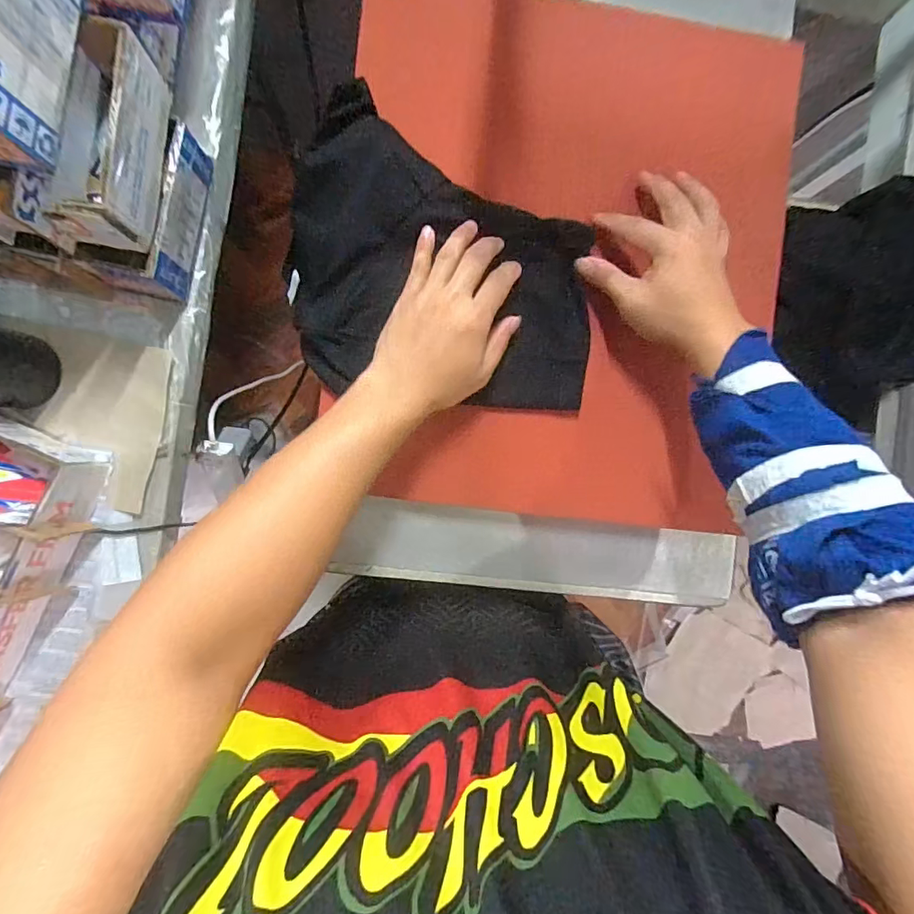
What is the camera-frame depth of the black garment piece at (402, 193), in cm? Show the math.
Edge pixels: (344, 82), (344, 392)
True size across the line of sight ≈ 26.4 cm
Size in the image = 392 - 82 = 310 px
Focal length ≈ 480 px
Depth = focal length · true size / size in the image = 480 · 26.4 / 310 = 40.9 cm
